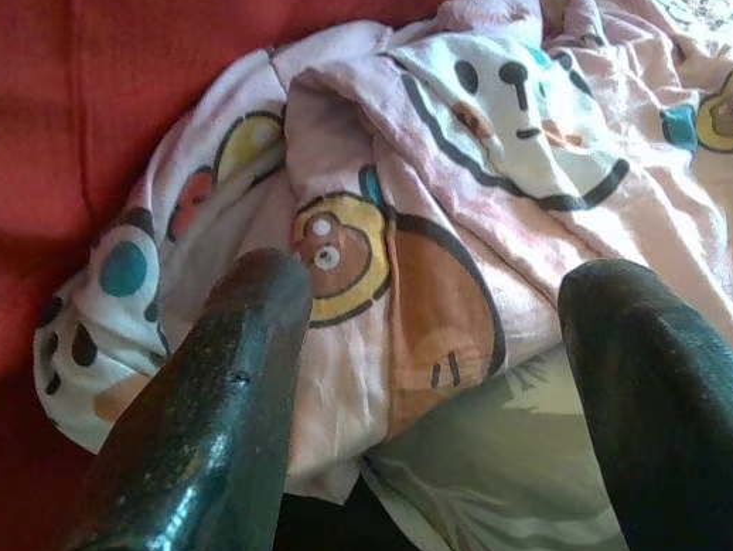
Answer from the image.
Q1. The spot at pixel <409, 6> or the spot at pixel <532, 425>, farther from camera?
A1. The spot at pixel <409, 6>

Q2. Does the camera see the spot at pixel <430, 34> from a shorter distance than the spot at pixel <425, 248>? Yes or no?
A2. No

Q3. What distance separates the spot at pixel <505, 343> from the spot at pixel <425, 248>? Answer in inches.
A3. 2.6 inches

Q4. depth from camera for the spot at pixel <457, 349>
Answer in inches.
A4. 11.4 inches

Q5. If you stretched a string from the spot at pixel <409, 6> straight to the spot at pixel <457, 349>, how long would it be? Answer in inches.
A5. 13.7 inches

